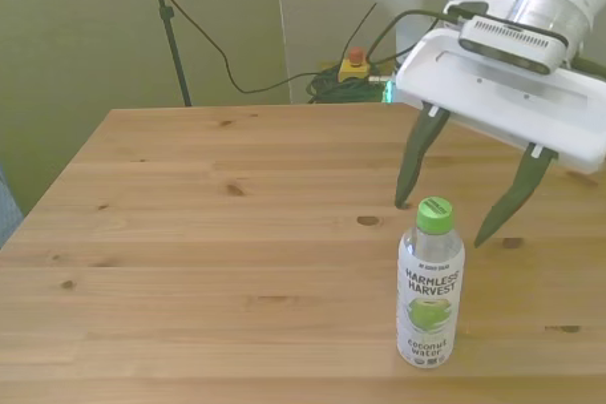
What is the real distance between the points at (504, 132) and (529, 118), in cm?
3.7
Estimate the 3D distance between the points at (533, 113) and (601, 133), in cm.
5.5
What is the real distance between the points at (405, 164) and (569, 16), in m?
0.19
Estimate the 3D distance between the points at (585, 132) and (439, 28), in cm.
16.6
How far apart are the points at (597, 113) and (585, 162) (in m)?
0.04
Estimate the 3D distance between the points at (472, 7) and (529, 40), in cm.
6.7
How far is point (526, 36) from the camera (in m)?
0.45
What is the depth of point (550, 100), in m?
0.44
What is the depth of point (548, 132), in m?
0.43
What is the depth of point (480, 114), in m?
0.46
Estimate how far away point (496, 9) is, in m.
0.47
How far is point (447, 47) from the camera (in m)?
0.50
